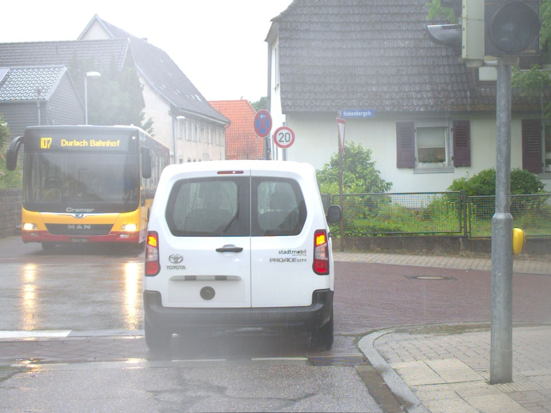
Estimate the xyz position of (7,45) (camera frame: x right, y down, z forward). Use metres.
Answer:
(-14.84, -8.85, 65.17)

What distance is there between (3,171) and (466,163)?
46.5 feet

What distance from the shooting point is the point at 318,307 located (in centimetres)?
1060

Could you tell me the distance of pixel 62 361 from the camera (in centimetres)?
1050

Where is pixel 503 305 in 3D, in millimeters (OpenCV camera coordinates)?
(2987, 1294, 15490)

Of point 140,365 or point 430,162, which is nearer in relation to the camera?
point 140,365

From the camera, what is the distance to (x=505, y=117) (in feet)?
107

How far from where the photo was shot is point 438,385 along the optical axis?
29.7 feet

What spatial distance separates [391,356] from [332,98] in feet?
72.3

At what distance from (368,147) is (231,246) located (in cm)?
2136

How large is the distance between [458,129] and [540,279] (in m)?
13.9

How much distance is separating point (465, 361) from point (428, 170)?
2267cm

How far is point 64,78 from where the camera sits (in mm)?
51115

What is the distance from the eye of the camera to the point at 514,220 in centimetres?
2955

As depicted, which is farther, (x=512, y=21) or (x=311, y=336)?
(x=512, y=21)

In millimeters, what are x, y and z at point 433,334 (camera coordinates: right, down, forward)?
(1691, 1358, 12645)

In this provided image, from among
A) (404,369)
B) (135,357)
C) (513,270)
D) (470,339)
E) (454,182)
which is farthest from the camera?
(454,182)

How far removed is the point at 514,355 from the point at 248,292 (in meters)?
2.40

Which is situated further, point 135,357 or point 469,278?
point 469,278

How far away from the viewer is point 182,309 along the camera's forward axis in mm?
10541

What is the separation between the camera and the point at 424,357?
34.8 ft

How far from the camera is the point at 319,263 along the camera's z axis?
10531 mm

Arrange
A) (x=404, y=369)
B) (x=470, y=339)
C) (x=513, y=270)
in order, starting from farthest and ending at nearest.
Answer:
(x=513, y=270), (x=470, y=339), (x=404, y=369)
